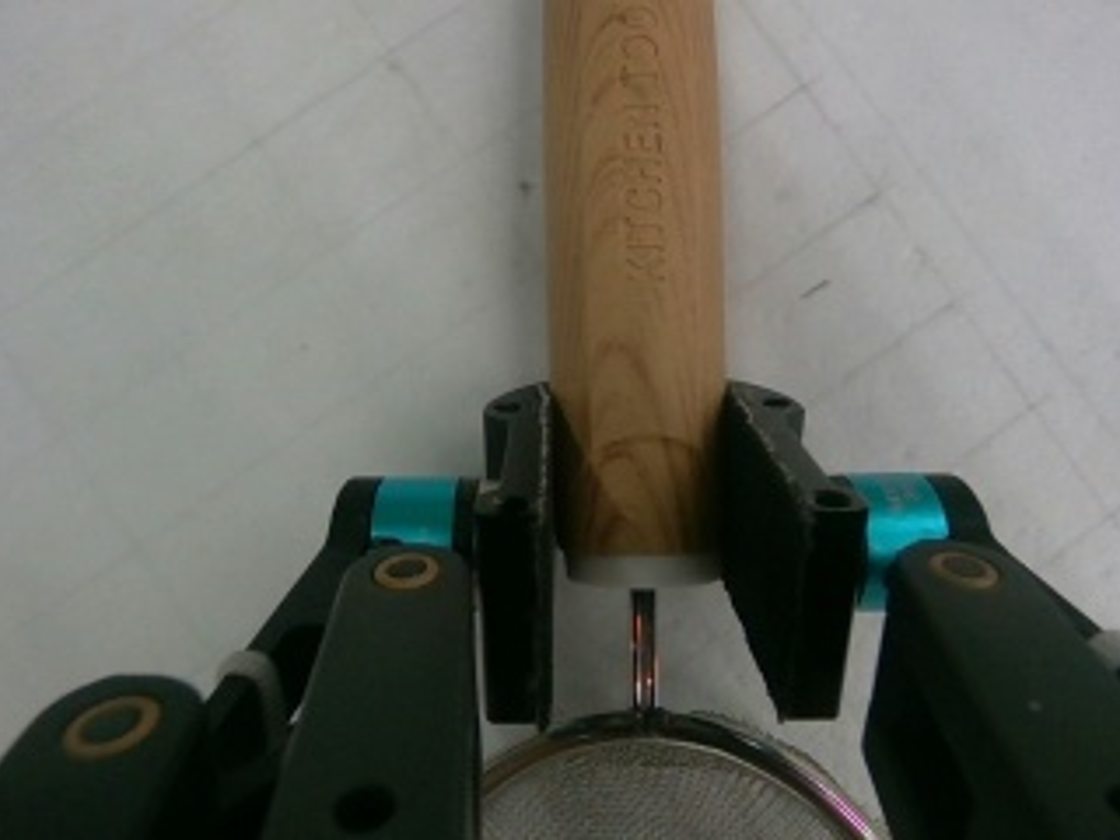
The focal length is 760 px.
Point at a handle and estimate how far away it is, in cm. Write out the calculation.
Location: (631, 47)
Edge pixels: (552, 295), (723, 291)
Size in pixels = √((723 - 552)² + (295 - 291)²) = 171 px
Real size ≈ 2.0 cm
Depth = focal length · real size / size in pixels = 760 · 2.0 / 171 = 8.9 cm
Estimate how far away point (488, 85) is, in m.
0.113
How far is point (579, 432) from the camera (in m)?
0.087
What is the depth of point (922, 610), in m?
0.060
